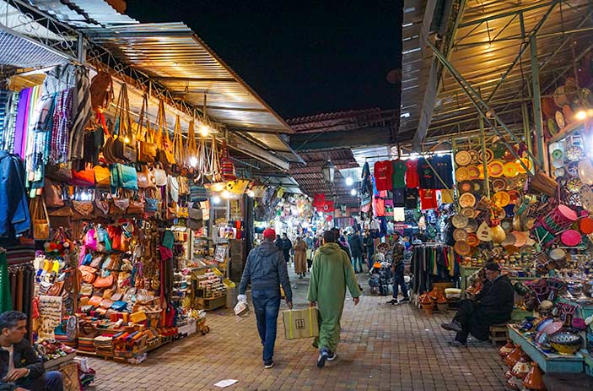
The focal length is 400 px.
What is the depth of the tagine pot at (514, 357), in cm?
469.5
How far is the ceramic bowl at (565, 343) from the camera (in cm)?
387.7
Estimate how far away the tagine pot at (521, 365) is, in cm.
441.4
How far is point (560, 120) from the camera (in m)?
7.283
